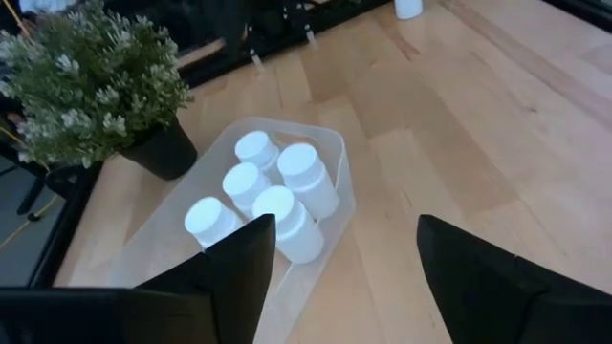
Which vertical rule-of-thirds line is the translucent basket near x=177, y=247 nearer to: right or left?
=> left
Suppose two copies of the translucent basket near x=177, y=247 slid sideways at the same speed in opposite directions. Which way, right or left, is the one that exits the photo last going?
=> right
